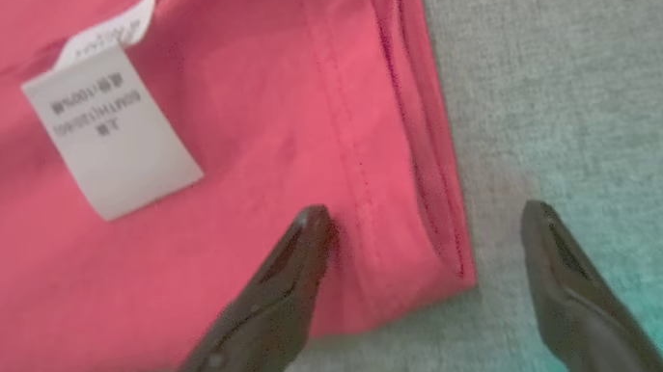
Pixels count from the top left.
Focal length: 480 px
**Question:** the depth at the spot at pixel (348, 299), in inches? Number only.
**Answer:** 4.0

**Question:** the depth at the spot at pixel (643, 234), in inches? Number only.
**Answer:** 3.4

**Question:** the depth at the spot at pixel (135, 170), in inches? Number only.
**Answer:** 4.7

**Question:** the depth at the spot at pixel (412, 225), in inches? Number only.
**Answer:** 3.7

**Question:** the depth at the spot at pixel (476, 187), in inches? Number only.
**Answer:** 4.0

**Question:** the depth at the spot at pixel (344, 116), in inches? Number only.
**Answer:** 4.5

